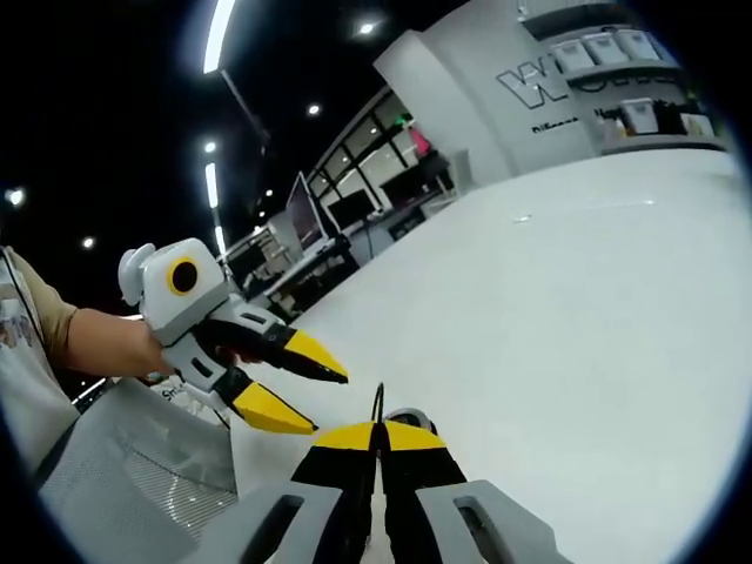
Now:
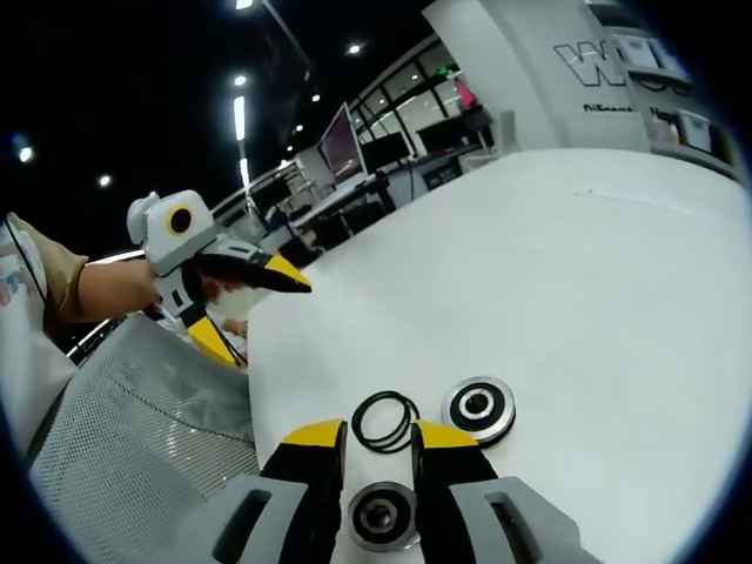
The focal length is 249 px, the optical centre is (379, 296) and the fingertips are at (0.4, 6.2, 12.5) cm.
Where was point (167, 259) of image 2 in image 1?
[171, 325]
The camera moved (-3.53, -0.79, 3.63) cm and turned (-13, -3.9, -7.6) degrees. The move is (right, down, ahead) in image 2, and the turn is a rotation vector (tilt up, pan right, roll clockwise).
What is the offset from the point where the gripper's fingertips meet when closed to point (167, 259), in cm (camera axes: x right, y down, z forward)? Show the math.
Same point in image 1: (171, 325)
Lens distortion: too large to triangulate
Estimated depth: about 16.1 cm
Right of the camera: about -19.1 cm
Down from the camera: about -3.4 cm
From the fingertips = (right, down, depth) - fingertips = (-19.1, -3.4, 16.1) - (0.4, 6.2, 12.5) = (-19.5, -9.6, 3.6) cm
Is that point where the fingertips would close? no
